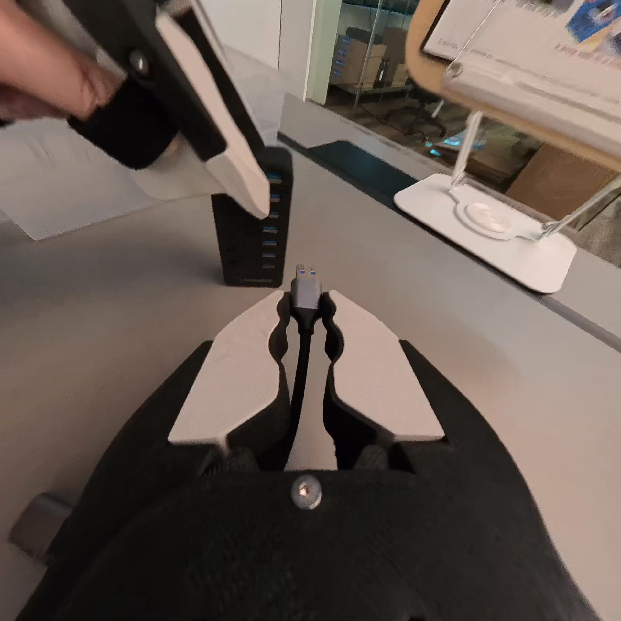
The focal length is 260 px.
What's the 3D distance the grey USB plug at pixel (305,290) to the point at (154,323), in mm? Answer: 130mm.
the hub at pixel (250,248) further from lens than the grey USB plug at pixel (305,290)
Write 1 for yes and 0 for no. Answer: 1
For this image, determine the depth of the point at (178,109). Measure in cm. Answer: 9.6cm.
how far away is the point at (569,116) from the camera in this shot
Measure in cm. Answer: 20.3cm.
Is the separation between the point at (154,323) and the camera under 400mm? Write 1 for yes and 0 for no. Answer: 1
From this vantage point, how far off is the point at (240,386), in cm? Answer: 7.7cm.
